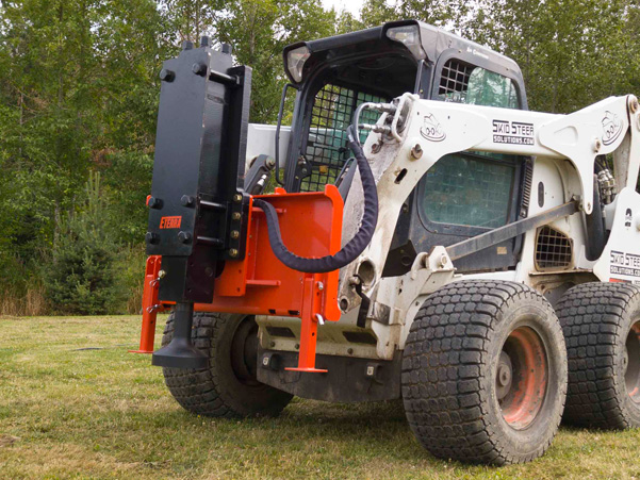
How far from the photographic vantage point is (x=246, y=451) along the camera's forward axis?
4.22m

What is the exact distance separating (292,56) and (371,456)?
8.07ft

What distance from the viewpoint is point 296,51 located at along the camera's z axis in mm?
5214

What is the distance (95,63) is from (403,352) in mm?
20256

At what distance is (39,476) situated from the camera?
368 cm

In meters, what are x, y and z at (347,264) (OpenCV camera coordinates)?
(0.12, 0.11, 3.77)

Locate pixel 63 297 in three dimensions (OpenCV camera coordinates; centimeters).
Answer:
(-485, 109, 1652)

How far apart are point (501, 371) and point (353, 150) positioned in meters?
1.34

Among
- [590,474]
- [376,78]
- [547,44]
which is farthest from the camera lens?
[547,44]

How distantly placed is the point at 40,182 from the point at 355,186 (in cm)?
1685

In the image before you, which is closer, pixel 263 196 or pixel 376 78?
pixel 263 196

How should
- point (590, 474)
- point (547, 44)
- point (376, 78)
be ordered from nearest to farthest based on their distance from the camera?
1. point (590, 474)
2. point (376, 78)
3. point (547, 44)

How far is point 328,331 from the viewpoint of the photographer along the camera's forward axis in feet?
14.2

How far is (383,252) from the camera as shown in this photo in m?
4.16

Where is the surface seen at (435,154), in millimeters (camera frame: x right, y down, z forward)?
(571, -423, 4226)

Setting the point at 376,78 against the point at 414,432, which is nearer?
the point at 414,432

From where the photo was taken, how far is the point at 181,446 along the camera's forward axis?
4362 mm

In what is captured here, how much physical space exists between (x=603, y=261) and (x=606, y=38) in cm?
1753

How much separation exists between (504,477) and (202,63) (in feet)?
7.56

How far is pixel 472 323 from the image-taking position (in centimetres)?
387

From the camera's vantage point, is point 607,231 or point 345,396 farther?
point 607,231

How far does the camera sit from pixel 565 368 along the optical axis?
440 centimetres

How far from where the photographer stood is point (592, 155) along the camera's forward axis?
17.4 feet
